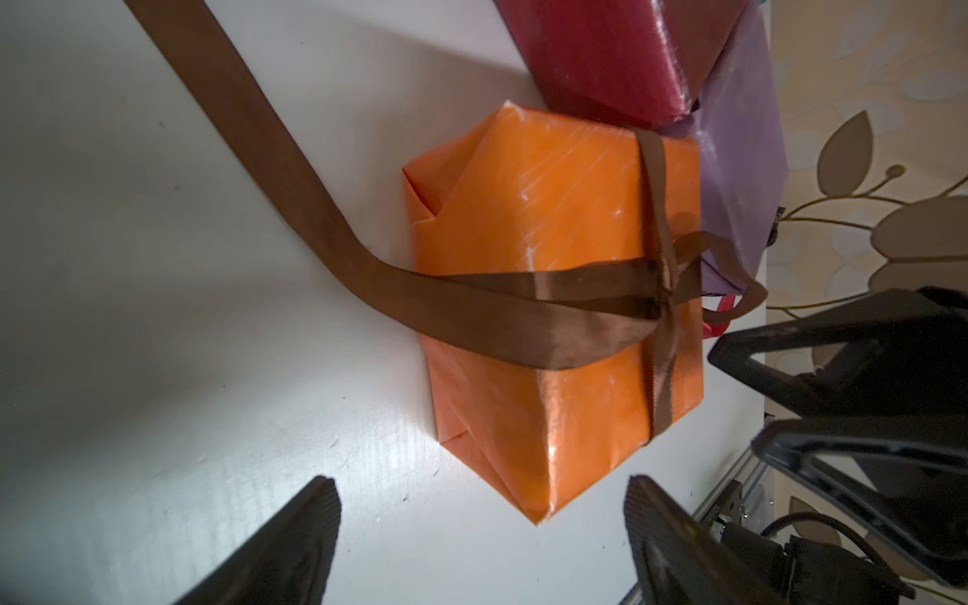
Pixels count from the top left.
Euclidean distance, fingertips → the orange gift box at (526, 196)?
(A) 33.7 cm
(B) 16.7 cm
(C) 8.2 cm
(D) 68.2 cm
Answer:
C
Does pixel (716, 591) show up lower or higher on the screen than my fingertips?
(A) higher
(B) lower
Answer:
B
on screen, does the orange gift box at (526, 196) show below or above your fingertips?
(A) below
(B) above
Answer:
B
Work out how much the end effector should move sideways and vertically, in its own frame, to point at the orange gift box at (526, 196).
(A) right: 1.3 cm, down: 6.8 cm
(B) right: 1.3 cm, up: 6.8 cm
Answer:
B
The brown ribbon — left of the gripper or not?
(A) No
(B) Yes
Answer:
A
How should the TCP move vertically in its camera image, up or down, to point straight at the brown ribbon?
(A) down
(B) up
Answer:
B
